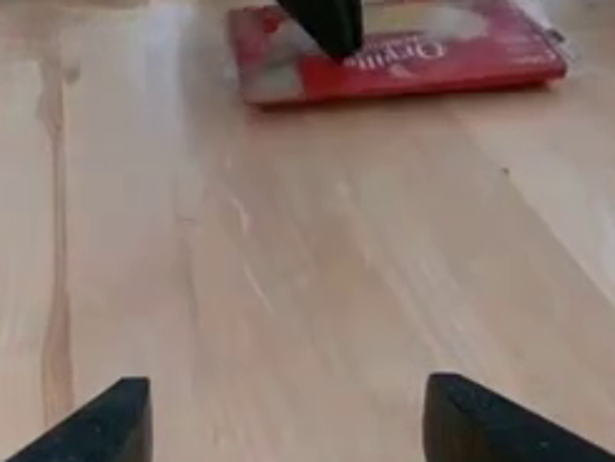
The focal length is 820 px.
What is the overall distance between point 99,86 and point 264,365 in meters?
0.22

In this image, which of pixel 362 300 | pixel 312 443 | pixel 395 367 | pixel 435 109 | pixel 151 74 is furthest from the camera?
pixel 151 74

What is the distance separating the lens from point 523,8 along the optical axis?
1.634 ft

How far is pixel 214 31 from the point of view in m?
0.48

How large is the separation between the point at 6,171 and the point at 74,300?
0.10 metres

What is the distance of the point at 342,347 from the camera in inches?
10.73

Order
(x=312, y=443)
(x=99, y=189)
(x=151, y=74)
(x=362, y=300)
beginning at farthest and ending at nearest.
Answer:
(x=151, y=74) > (x=99, y=189) > (x=362, y=300) > (x=312, y=443)

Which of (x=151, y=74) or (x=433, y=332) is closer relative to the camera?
(x=433, y=332)

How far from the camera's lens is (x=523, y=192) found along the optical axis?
0.35m

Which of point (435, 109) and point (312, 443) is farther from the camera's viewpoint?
point (435, 109)

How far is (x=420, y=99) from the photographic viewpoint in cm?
41.2

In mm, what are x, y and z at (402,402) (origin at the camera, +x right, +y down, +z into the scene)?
(28, 53, 254)

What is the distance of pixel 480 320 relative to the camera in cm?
28.5

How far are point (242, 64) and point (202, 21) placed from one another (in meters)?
0.09

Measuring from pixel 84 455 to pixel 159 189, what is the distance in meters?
0.28

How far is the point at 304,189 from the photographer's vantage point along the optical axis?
349mm

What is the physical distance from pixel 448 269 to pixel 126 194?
13.7cm

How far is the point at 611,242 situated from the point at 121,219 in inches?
7.46

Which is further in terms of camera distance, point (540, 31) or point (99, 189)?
point (540, 31)

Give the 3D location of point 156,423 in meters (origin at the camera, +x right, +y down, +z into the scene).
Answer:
(-0.047, 0.059, 0.246)

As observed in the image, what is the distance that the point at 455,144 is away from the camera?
1.235 ft

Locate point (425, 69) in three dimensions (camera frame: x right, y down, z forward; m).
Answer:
(0.056, -0.078, 0.411)

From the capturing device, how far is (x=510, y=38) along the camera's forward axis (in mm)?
437
